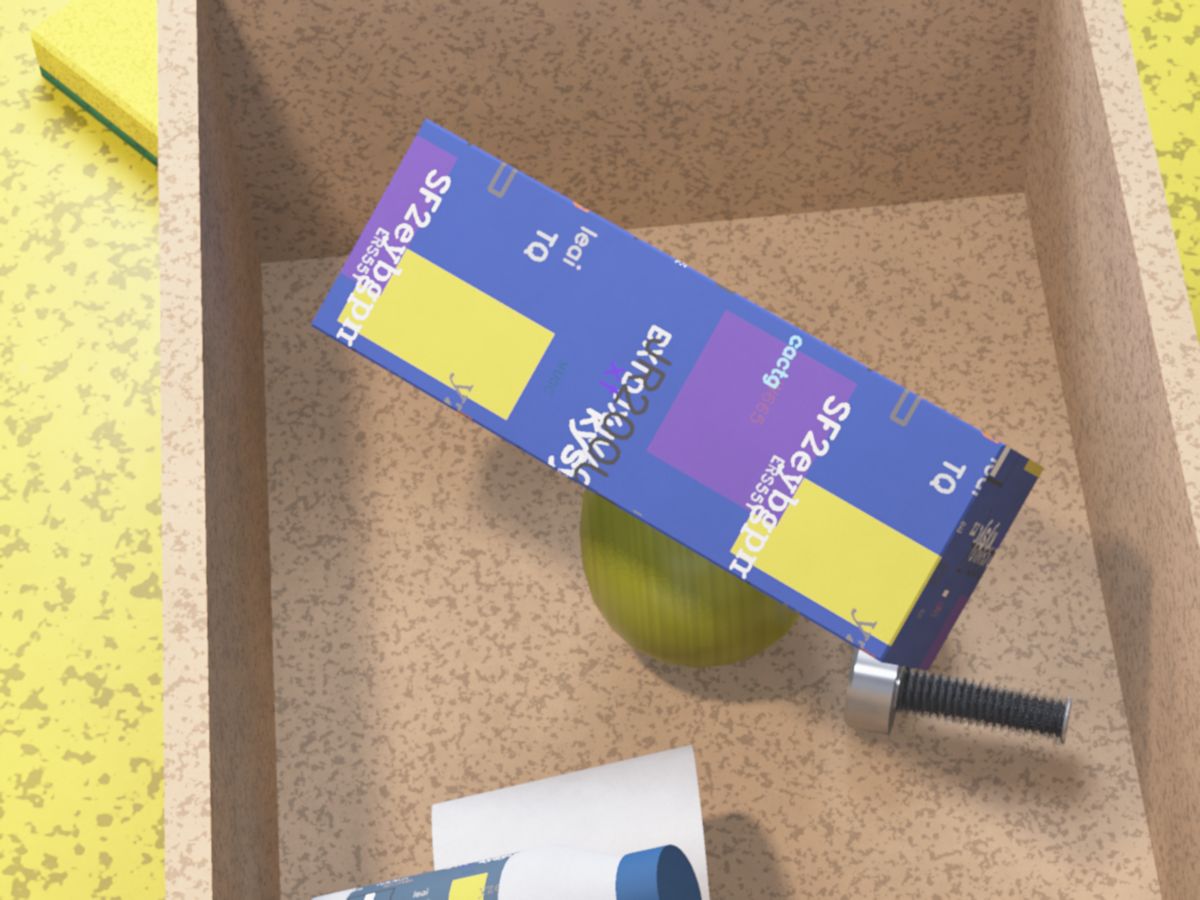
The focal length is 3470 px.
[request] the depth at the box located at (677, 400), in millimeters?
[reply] 1006
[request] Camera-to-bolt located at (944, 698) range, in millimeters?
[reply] 1108
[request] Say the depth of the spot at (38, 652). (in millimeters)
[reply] 1161
